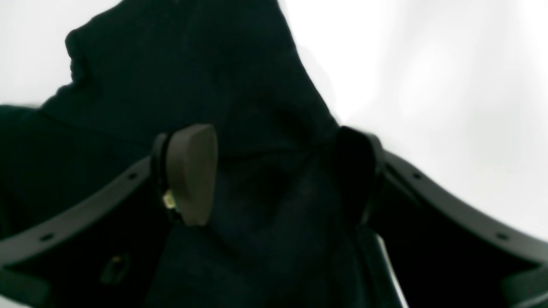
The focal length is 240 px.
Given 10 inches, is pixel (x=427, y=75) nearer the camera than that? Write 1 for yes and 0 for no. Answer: 1
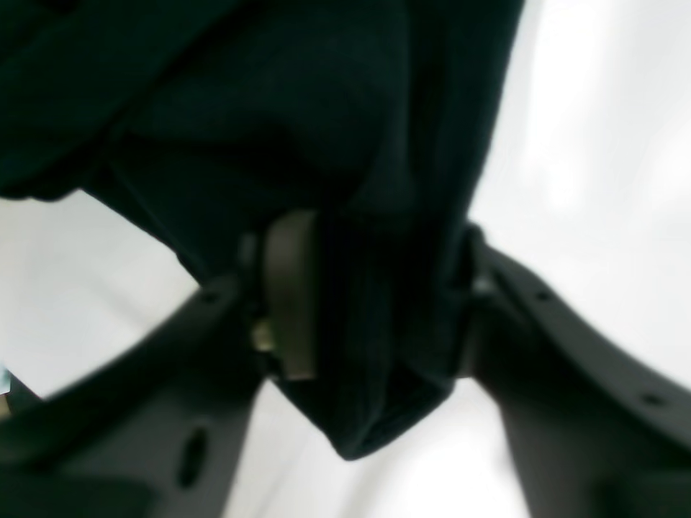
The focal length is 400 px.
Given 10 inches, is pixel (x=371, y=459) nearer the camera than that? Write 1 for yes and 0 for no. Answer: 1
